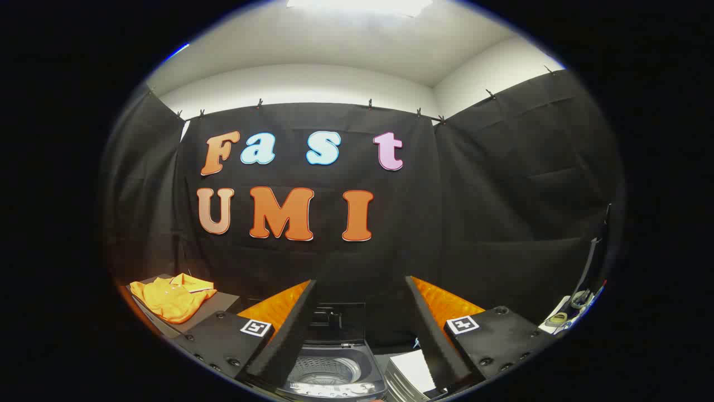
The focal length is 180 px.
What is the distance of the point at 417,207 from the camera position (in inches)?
41.41

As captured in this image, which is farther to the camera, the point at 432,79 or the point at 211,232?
the point at 432,79

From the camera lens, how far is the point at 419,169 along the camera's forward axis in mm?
1099

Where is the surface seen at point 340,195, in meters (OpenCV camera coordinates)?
(-0.117, -0.056, 0.976)

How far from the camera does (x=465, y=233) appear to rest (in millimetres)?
921

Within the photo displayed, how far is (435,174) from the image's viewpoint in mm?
1109

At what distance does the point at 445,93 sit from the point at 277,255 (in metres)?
2.350

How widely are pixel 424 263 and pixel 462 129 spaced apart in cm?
105.9

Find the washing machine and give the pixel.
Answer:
(329,369)

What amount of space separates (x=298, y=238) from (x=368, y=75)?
1878mm

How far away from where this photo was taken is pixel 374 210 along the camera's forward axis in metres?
1.002

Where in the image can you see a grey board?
(218, 305)

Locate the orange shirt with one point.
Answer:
(172,297)

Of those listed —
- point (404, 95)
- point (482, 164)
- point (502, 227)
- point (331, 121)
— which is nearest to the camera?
point (502, 227)

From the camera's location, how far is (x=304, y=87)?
3.828 ft

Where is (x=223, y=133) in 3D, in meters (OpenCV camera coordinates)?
(-0.929, -0.542, 0.838)

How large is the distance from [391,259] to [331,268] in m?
0.344

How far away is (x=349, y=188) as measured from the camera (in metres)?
0.991

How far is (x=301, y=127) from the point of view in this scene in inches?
38.55
